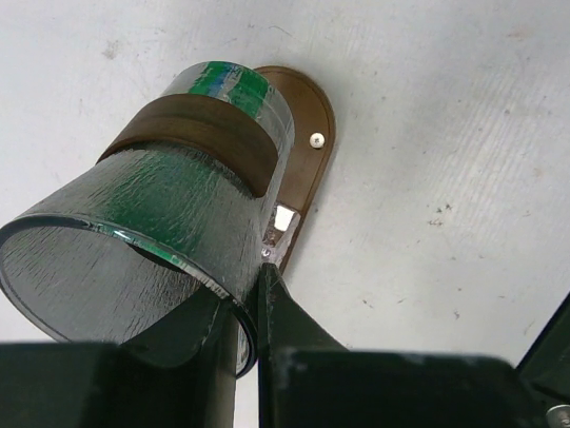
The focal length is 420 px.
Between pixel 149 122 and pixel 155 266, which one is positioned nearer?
pixel 149 122

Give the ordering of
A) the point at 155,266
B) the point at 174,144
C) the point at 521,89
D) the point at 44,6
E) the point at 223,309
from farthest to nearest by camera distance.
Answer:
the point at 44,6
the point at 521,89
the point at 155,266
the point at 174,144
the point at 223,309

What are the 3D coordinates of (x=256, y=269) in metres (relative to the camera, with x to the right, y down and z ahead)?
(-0.009, 0.017, 0.127)

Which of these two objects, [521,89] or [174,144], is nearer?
[174,144]

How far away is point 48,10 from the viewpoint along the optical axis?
37.4 cm

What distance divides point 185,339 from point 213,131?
80 millimetres

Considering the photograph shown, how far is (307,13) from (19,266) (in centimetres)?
28.4

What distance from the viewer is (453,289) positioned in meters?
0.36

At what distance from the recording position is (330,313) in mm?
401

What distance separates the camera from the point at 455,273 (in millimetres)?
360

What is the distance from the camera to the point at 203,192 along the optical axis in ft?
0.40

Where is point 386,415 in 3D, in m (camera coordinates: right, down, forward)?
(0.007, 0.015, 0.030)

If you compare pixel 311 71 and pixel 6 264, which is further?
pixel 311 71

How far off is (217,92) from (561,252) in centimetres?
31.2

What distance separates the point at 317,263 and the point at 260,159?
252mm

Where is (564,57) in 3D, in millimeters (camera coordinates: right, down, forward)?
(193, -108, 296)

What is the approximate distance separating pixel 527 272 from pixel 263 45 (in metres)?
0.28

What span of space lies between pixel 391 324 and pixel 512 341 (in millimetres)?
102

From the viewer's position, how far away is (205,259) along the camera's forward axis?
104 mm

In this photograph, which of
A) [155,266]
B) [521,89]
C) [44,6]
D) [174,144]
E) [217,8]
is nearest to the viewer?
[174,144]

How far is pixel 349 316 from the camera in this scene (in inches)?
15.64

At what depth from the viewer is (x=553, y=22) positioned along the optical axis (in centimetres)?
29.1

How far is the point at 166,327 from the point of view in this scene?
0.08m
